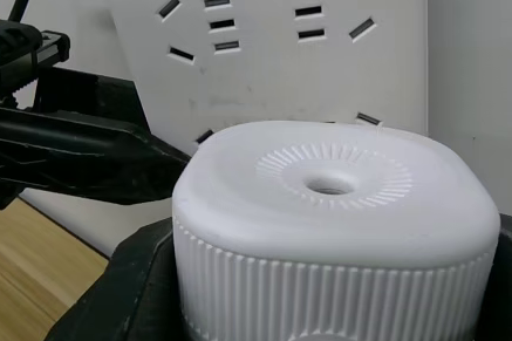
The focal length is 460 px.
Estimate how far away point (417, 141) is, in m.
0.105
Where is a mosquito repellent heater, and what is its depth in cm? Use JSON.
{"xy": [335, 238], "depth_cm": 6.6}
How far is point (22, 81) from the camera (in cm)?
15.7
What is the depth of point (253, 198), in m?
0.073
